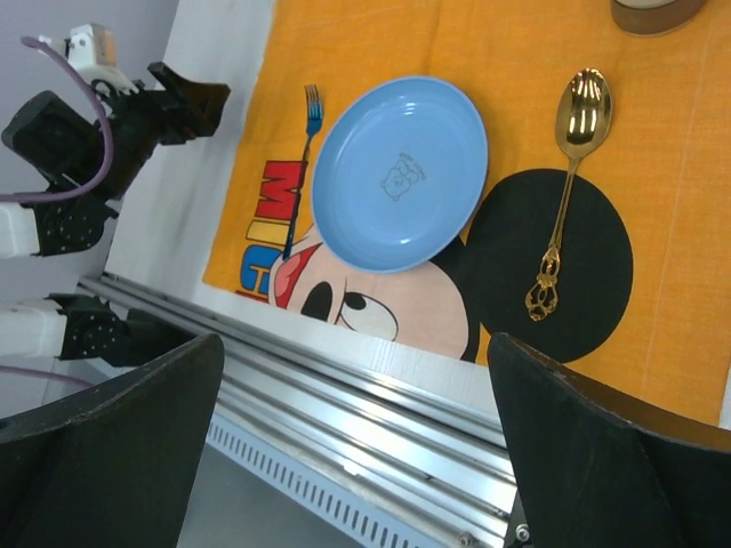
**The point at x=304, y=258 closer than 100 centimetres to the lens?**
yes

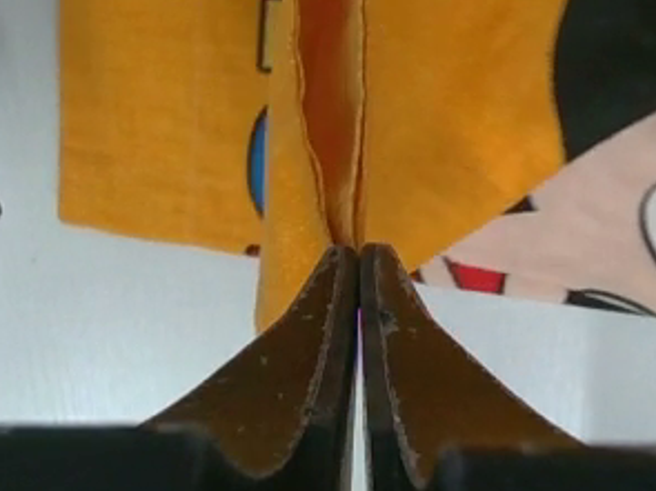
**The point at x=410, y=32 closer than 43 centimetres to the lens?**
yes

